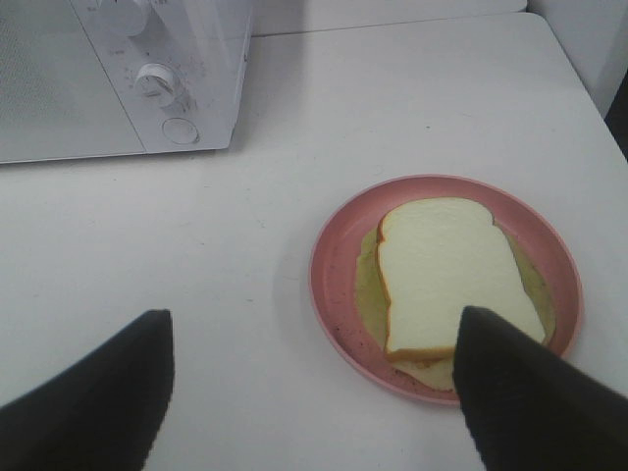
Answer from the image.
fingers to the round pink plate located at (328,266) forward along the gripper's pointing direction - 288 mm
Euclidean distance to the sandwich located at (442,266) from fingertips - 277 mm
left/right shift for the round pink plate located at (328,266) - right 19 mm
